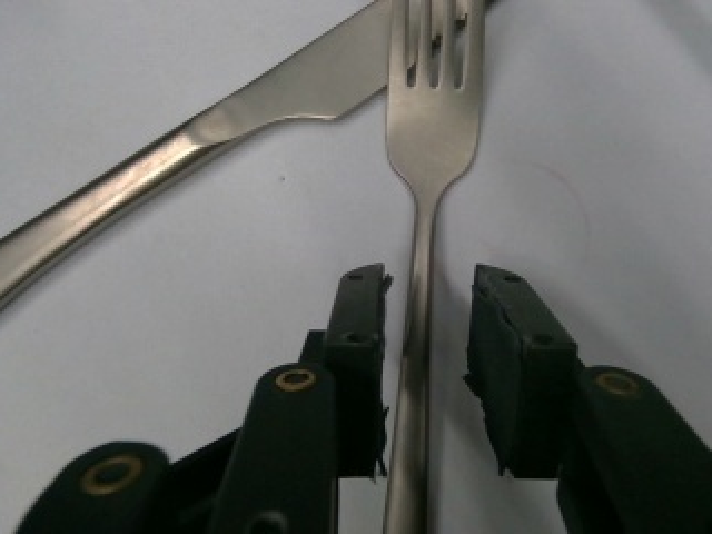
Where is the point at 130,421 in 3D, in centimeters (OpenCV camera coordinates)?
(-6.0, 4.1, 13.0)

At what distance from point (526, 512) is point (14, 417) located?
5.38 inches

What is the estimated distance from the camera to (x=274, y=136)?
12.9 centimetres

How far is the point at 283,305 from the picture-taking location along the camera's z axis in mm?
126

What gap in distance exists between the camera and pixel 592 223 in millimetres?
114

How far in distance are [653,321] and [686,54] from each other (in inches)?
2.58

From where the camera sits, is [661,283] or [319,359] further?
[661,283]

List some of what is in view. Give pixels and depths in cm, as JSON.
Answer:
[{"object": "steel knife", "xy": [188, 143], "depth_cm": 12.9}, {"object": "steel fork", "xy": [432, 123], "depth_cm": 12.1}]

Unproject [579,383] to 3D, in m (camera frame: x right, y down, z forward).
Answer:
(0.031, 0.016, 0.066)

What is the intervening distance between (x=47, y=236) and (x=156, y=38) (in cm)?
6.2

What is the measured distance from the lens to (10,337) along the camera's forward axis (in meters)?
0.136

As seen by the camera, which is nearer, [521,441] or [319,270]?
[521,441]

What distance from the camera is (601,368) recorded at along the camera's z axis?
0.226 feet

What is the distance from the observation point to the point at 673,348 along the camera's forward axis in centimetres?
10.9

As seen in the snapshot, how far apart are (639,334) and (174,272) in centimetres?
11.8

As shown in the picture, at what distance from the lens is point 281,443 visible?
2.26 inches

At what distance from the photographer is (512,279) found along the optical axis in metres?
0.088

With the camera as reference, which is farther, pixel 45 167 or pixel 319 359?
pixel 45 167
